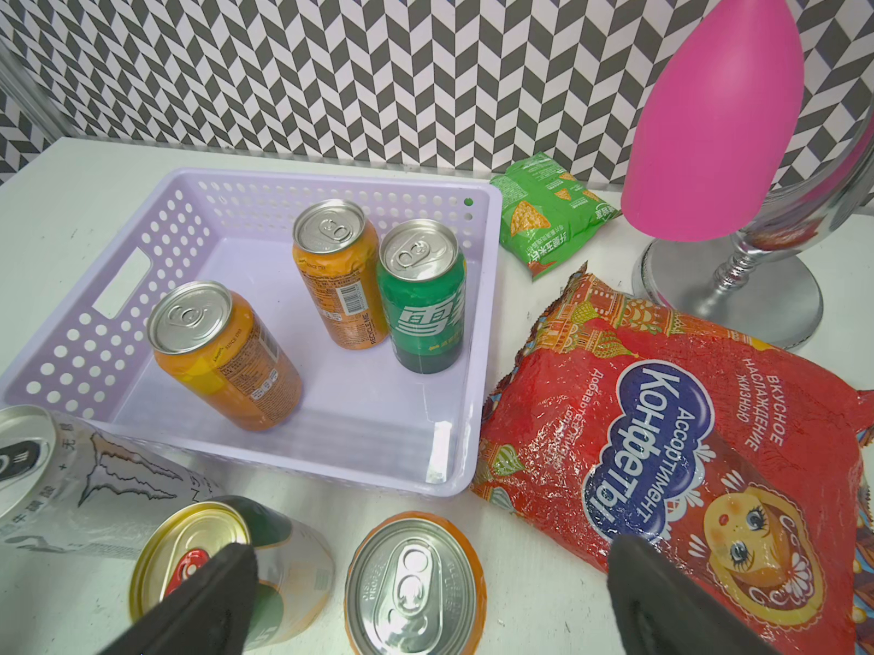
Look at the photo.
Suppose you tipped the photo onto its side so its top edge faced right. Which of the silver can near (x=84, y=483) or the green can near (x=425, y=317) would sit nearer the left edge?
The silver can

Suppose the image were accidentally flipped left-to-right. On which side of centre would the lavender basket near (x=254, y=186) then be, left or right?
Right

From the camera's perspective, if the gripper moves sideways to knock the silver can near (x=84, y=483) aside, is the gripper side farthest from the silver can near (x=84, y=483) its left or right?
Right

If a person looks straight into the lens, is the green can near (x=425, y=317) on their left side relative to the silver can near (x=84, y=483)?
Yes

